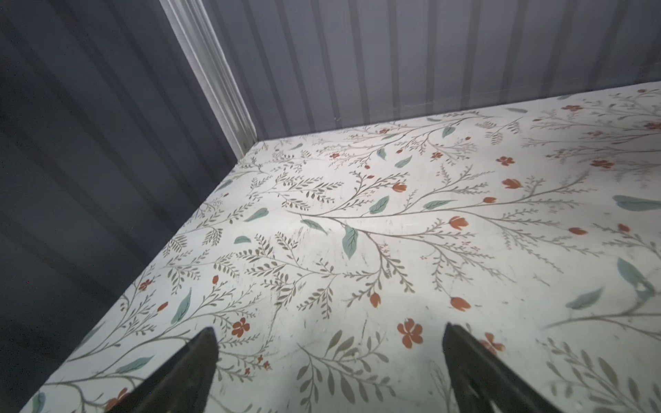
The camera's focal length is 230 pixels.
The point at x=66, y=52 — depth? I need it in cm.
25.3 centimeters
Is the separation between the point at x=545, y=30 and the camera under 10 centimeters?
no
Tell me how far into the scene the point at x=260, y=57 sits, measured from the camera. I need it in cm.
42.3 centimeters
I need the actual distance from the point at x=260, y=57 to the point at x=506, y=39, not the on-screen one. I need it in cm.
39.7 centimeters
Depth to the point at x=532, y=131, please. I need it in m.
0.282 meters
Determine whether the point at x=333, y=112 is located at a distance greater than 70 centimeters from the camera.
no
